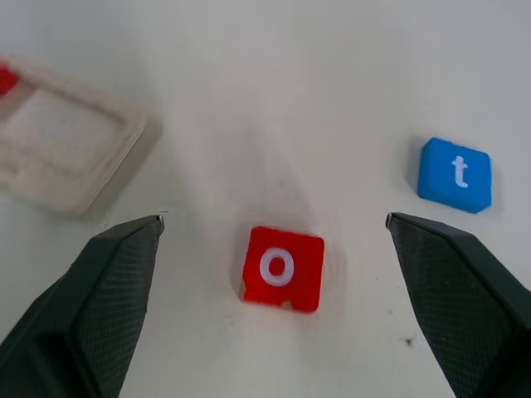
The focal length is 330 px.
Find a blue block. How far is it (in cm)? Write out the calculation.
Location: (454, 176)
Endpoints: (420, 165), (490, 186)
Size in the image = √((490 − 420)² + (186 − 165)²) = 73 px
Real size ≈ 3.4 cm
Distance = focal length × real size / size in the image = 330 × 3.4 / 73 = 15.4 cm
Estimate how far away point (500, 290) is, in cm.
6.1
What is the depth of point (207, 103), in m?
0.179
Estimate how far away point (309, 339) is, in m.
0.130
